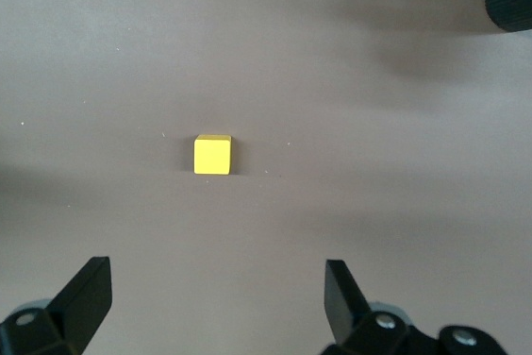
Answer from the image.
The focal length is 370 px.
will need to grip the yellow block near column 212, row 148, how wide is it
Approx. 5.1 cm.
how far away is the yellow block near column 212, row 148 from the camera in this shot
Approx. 51.7 cm.
